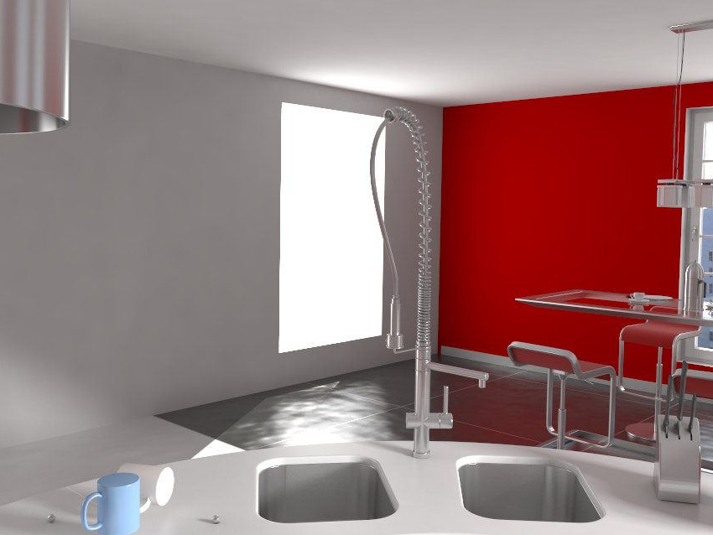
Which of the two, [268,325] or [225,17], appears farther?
[268,325]

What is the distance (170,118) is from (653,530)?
4.62 m

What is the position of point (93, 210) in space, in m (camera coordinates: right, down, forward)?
(-1.77, -0.39, 5.04)

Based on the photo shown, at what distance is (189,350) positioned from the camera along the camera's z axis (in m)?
5.67

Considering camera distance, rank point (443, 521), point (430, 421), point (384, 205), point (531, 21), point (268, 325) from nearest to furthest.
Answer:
point (443, 521)
point (430, 421)
point (531, 21)
point (268, 325)
point (384, 205)

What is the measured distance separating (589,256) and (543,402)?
1.51 m

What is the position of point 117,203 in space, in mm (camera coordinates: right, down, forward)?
(-1646, -444, 5164)

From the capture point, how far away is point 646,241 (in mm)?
6307

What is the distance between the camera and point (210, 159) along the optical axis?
5681 millimetres

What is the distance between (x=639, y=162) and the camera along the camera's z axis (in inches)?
248

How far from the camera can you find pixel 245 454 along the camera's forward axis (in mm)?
2008

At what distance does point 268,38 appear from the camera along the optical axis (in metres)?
4.68

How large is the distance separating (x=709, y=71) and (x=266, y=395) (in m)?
4.24

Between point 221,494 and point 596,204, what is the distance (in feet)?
18.2

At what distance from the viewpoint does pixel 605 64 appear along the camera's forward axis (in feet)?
17.4

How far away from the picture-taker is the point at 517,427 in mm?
5295

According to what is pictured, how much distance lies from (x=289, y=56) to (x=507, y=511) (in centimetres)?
398

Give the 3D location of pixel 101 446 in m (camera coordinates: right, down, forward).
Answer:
(-1.61, 1.13, 4.78)

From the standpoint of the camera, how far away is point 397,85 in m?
6.42

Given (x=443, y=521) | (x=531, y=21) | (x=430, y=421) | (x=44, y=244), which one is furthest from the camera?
(x=44, y=244)

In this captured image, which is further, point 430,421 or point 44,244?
point 44,244

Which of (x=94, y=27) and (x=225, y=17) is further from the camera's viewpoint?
(x=94, y=27)

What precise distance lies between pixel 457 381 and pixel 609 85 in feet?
9.42
